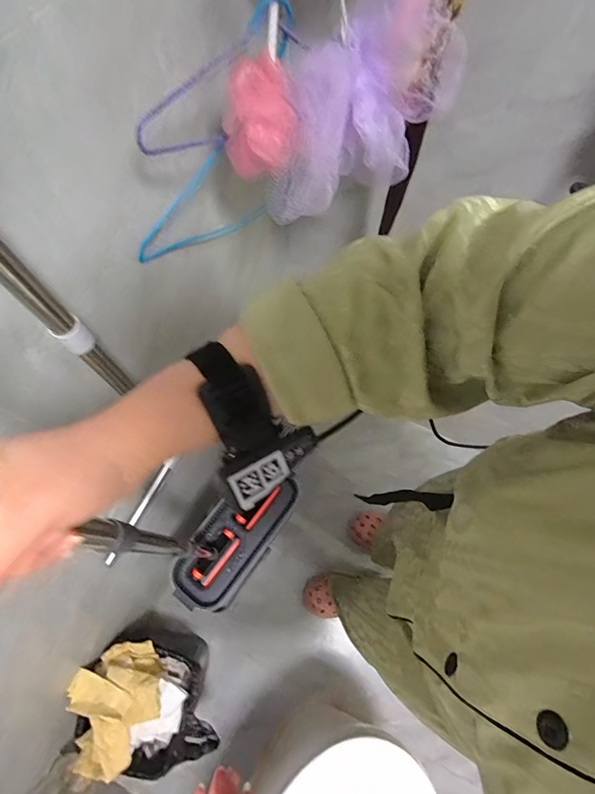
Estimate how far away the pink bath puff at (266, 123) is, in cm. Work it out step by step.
Edge pixels: (244, 58), (271, 175)
True span ≈ 11.5 cm
Span in pixels = √((271 - 244)² + (175 - 58)²) = 120 px
Focal length ≈ 380 px
Distance = focal length · true span / span in pixels = 380 · 11.5 / 120 = 36.4 cm
